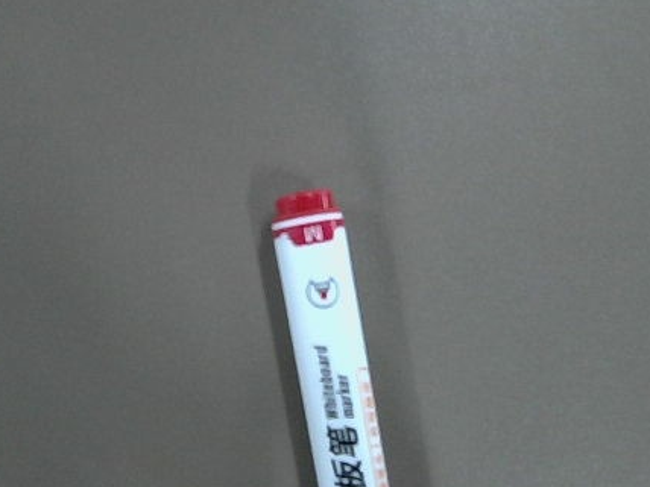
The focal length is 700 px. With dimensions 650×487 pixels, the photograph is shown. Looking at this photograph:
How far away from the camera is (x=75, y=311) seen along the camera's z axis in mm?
156

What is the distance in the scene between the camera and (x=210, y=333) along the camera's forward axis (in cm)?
15.8

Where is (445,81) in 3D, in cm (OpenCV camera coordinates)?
(2.8, -3.7, 16.7)

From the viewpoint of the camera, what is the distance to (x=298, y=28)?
0.539 feet

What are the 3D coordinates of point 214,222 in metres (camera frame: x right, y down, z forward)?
(-0.025, -0.005, 0.160)

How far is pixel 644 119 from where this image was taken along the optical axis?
0.171 m

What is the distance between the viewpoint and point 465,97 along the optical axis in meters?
0.167

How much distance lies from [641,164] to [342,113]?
71 millimetres

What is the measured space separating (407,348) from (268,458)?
4.1 centimetres

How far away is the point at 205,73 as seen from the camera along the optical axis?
0.162 meters

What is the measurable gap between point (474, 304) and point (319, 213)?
0.148 feet

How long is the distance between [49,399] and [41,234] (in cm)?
3.7

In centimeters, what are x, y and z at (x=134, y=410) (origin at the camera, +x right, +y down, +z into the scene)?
(-4.3, 3.8, 15.6)

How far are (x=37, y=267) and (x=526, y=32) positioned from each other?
0.124m

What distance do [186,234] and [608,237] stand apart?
98 mm

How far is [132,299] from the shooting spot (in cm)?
15.7

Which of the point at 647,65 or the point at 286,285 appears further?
the point at 647,65

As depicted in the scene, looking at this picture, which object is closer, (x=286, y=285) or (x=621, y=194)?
(x=286, y=285)

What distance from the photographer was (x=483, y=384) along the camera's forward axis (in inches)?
6.43

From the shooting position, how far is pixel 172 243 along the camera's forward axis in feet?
0.521
